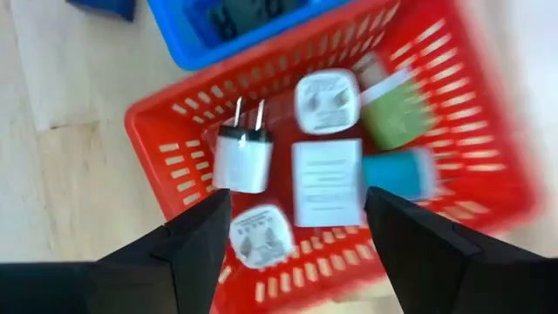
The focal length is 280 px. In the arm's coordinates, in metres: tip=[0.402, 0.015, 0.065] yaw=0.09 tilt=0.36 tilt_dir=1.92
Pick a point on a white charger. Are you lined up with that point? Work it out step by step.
White charger: at (245, 144)
Spot straight below the gripper: (306, 190)
Gap right in the picture ≈ -0.031 m
Gap up in the picture ≈ 0.025 m
Picture right, in the arm's axes = (cos(yaw), sin(yaw)) = (cos(0.09), sin(0.09)) = (0.996, 0.090)
Picture up, in the arm's axes = (-sin(yaw), cos(yaw)) = (-0.090, 0.996)
Move = gap right · picture right + gap up · picture up = -0.031 · (0.996, 0.090) + 0.025 · (-0.090, 0.996) = (-0.033, 0.022) m
Target = tip + move = (0.402, 0.015) + (-0.033, 0.022) = (0.369, 0.037) m
Length of the move = √((-0.033)² + 0.022²) = 0.040 m
Lined up (within 0.02 m)? 0.040 ≥ 0.02, so no
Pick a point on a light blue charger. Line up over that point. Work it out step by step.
Light blue charger: at (399, 171)
Spot straight below the gripper: (306, 190)
Gap right in the picture ≈ 0.049 m
Gap up in the picture ≈ 0.011 m
Picture right, in the arm's axes = (cos(yaw), sin(yaw)) = (cos(0.09), sin(0.09)) = (0.996, 0.090)
Picture up, in the arm's axes = (-sin(yaw), cos(yaw)) = (-0.090, 0.996)
Move = gap right · picture right + gap up · picture up = 0.049 · (0.996, 0.090) + 0.011 · (-0.090, 0.996) = (0.048, 0.015) m
Target = tip + move = (0.402, 0.015) + (0.048, 0.015) = (0.450, 0.030) m
Length of the move = √(0.048² + 0.015²) = 0.050 m
Already lined up (within 0.02 m)? 0.050 ≥ 0.02, so no
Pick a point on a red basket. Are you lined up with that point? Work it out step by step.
Red basket: at (411, 30)
Spot straight below the gripper: (306, 190)
Gap right in the picture ≈ 0.054 m
Gap up in the picture ≈ 0.082 m
Picture right, in the arm's axes = (cos(yaw), sin(yaw)) = (cos(0.09), sin(0.09)) = (0.996, 0.090)
Picture up, in the arm's axes = (-sin(yaw), cos(yaw)) = (-0.090, 0.996)
Move = gap right · picture right + gap up · picture up = 0.054 · (0.996, 0.090) + 0.082 · (-0.090, 0.996) = (0.046, 0.087) m
Target = tip + move = (0.402, 0.015) + (0.046, 0.087) = (0.448, 0.102) m
Length of the move = √(0.046² + 0.087²) = 0.098 m
Lined up (within 0.02 m)? 0.098 ≥ 0.02, so no
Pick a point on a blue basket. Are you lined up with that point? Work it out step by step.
Blue basket: at (193, 53)
Spot straight below the gripper: (306, 190)
Gap right in the picture ≈ -0.050 m
Gap up in the picture ≈ 0.065 m
Picture right, in the arm's axes = (cos(yaw), sin(yaw)) = (cos(0.09), sin(0.09)) = (0.996, 0.090)
Picture up, in the arm's axes = (-sin(yaw), cos(yaw)) = (-0.090, 0.996)
Move = gap right · picture right + gap up · picture up = -0.050 · (0.996, 0.090) + 0.065 · (-0.090, 0.996) = (-0.056, 0.060) m
Target = tip + move = (0.402, 0.015) + (-0.056, 0.060) = (0.346, 0.075) m
Length of the move = √((-0.056)² + 0.060²) = 0.082 m
Lined up (within 0.02 m)? 0.082 ≥ 0.02, so no
